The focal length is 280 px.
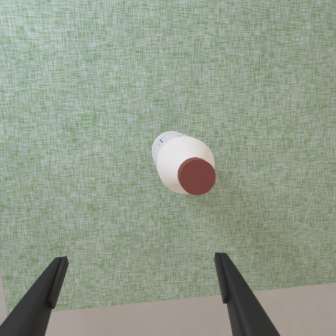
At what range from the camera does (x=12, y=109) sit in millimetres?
362

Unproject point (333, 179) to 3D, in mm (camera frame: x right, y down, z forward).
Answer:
(259, 17, 431)

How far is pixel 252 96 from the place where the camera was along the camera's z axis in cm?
39.4

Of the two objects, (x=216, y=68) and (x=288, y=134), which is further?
(x=288, y=134)

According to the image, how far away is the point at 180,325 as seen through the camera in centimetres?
124.6

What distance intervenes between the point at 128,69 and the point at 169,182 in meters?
0.19

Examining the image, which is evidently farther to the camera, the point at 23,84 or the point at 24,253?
the point at 24,253

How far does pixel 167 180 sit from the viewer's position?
0.27 m

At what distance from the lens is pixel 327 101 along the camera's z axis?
0.41 meters

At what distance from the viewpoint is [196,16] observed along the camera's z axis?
366mm

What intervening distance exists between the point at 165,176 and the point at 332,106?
0.987ft

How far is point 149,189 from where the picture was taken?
402 mm

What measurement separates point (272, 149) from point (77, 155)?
0.927ft

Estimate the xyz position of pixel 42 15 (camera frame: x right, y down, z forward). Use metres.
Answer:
(-0.157, -0.190, 0.346)

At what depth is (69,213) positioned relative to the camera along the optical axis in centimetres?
39.5

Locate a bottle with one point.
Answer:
[191, 170]

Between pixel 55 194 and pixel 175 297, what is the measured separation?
244 mm

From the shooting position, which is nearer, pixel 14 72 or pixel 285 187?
pixel 14 72
